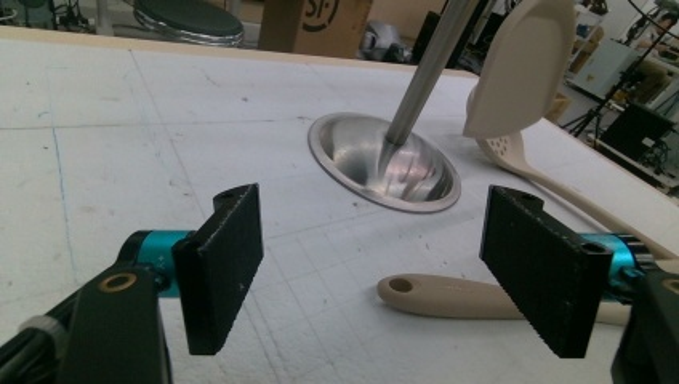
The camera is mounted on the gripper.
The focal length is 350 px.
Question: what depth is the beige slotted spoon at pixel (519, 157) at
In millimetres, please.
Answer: 402

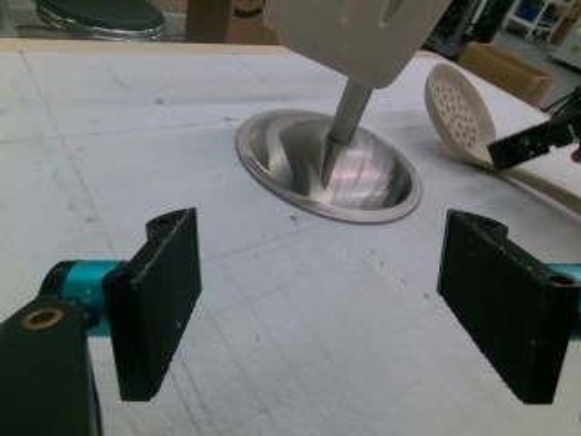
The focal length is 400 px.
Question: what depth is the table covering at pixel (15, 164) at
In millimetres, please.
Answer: 219

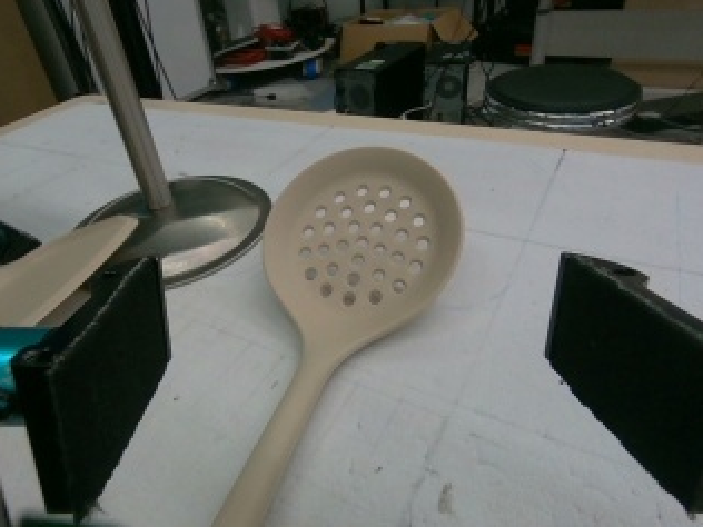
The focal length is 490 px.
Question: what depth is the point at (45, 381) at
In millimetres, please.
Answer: 59

